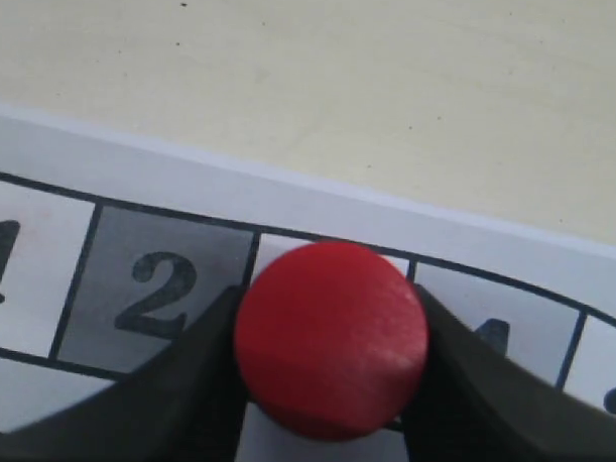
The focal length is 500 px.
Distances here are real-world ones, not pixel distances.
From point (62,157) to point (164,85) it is four centimetres.
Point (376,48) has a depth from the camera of fifteen centimetres.
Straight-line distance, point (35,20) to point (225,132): seven centimetres.
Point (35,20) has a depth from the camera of fifteen centimetres.
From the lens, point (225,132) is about fourteen centimetres away.
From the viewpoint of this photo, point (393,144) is fourteen centimetres away.
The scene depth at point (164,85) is fourteen centimetres.
